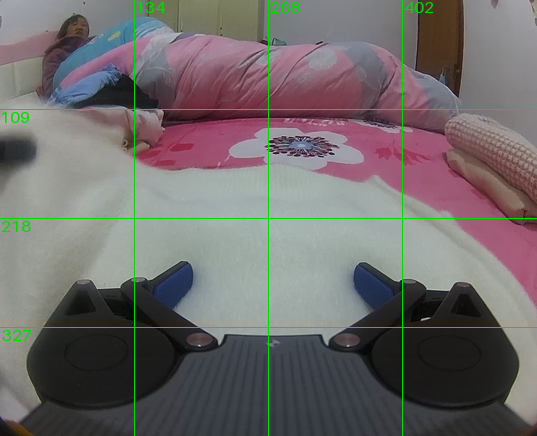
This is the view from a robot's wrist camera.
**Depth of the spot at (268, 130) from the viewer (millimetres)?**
530

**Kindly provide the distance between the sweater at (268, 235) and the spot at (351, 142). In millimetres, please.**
421

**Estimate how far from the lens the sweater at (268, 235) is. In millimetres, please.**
147

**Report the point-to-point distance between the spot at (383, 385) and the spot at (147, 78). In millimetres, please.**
668

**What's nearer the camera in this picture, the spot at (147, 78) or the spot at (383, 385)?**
spot at (383, 385)

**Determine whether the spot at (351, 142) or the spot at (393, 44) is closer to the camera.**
spot at (351, 142)

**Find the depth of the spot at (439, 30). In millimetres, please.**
1380

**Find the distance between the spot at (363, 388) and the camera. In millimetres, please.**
39

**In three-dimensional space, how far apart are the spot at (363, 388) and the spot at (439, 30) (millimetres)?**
2508

